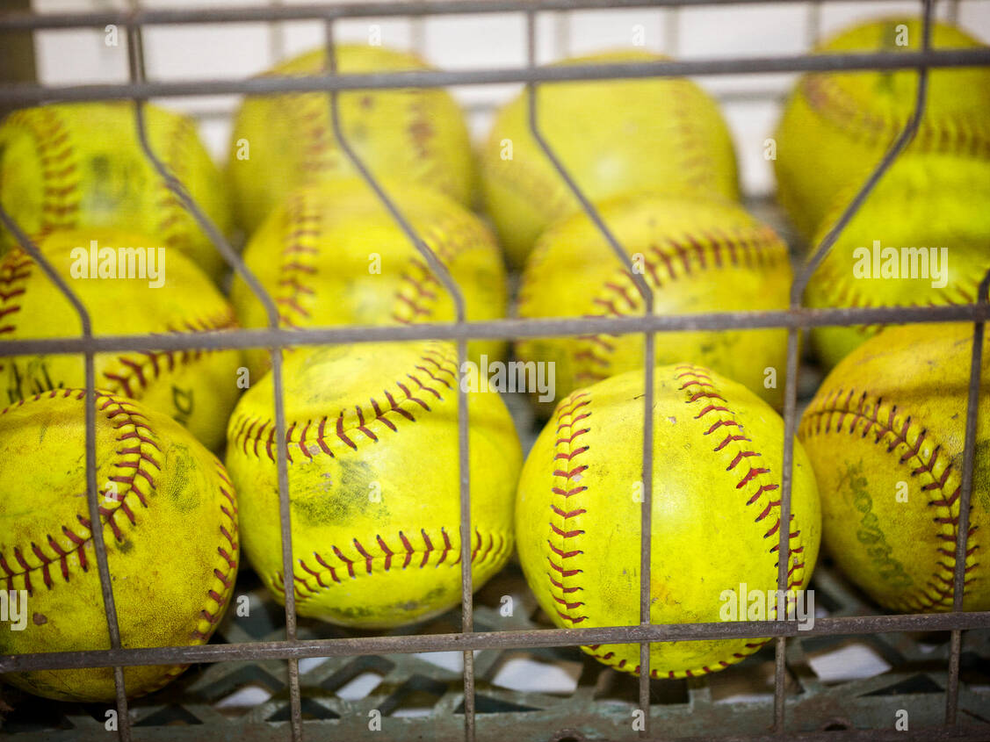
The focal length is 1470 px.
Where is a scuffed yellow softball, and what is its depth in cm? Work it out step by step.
Pixel: (137, 536)
Endpoints: (54, 391), (150, 690)
Span in pixels = √((150 - 54)² + (690 - 391)²) = 314 px
Real span ≈ 9.8 cm
Distance from the camera = focal length × real span / span in pixels = 1470 × 9.8 / 314 = 45.9 cm
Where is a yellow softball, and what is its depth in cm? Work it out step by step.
Pixel: (685, 513)
Endpoints: (518, 547), (812, 477)
Span in pixels = √((812 - 518)² + (547 - 477)²) = 302 px
Real span ≈ 9.6 cm
Distance from the camera = focal length × real span / span in pixels = 1470 × 9.6 / 302 = 46.7 cm
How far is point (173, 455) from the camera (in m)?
0.47
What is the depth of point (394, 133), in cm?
66.0
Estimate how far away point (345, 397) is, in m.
0.49
